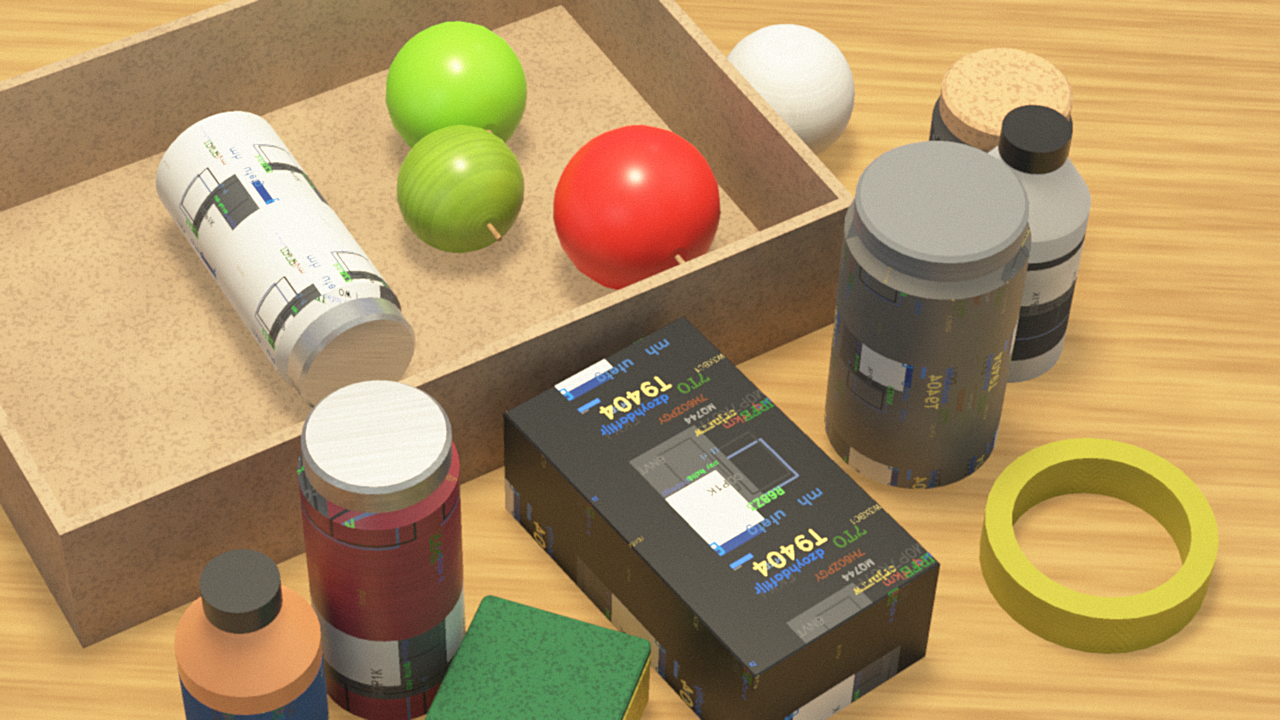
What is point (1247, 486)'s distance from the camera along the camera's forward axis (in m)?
1.245

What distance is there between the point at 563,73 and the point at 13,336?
30.8cm

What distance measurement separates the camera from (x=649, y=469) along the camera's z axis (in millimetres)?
1161

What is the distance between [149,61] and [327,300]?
180 mm

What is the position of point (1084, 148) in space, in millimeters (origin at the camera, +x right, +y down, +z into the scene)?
(219, -104, 1390)

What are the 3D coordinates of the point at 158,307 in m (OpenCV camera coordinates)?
(-0.221, -0.024, 1.299)

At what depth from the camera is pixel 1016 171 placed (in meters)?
1.210

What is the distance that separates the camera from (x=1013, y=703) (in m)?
1.164

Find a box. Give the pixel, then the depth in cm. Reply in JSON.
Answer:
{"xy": [717, 533], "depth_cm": 113.9}

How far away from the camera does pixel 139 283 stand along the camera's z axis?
51.55 inches

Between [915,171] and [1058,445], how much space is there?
5.80 inches

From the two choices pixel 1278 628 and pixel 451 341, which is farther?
pixel 451 341

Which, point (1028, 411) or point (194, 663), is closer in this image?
point (194, 663)

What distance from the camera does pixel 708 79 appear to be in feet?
4.356

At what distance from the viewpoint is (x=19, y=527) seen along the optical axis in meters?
1.200

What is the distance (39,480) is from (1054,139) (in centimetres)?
44.6

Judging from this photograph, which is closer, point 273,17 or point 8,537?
point 8,537

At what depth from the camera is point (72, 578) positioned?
1138 millimetres
